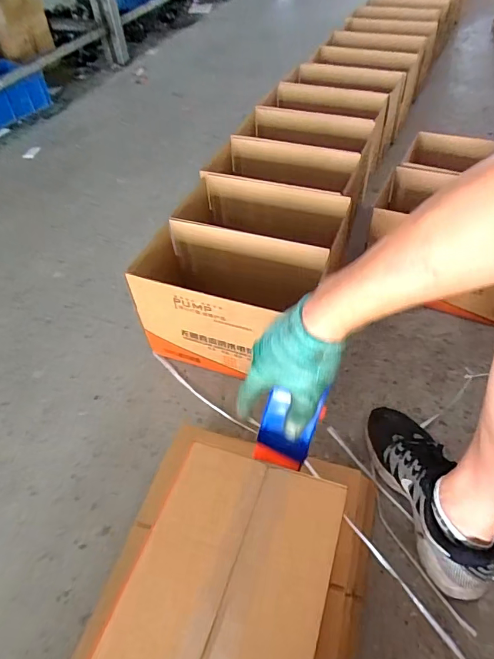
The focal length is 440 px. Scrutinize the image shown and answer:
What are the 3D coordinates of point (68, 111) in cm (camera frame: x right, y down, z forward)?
(-69.0, -84.3, 168.9)

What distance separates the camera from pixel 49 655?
597 mm

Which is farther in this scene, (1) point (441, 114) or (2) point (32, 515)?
(1) point (441, 114)

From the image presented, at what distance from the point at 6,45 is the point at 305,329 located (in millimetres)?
2190

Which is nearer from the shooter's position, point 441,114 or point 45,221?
point 45,221

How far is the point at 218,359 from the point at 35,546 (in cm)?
42.6

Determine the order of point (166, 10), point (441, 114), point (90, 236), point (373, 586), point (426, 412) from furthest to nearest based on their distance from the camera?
1. point (166, 10)
2. point (441, 114)
3. point (90, 236)
4. point (426, 412)
5. point (373, 586)

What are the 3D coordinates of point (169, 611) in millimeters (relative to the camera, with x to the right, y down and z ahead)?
(-67, 241, 374)

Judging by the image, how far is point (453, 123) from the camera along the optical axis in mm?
1496

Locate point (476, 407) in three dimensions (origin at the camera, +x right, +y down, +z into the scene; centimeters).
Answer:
(41.6, 14.1, 79.1)

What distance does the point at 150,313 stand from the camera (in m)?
0.821

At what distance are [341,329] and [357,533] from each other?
0.357 metres

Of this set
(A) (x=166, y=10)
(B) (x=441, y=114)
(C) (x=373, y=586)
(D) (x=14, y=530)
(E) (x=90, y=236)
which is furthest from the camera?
(A) (x=166, y=10)

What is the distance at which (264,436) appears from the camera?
500mm

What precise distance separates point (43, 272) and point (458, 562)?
1075 millimetres

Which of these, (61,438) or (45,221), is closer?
(61,438)

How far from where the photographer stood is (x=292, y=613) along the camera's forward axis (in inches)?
14.86

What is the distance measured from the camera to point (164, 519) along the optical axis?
0.425m

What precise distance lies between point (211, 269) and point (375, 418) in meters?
0.441

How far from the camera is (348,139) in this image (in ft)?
3.784

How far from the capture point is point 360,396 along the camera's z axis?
831mm

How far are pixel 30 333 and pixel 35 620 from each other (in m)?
0.578

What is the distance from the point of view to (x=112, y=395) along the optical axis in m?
0.872
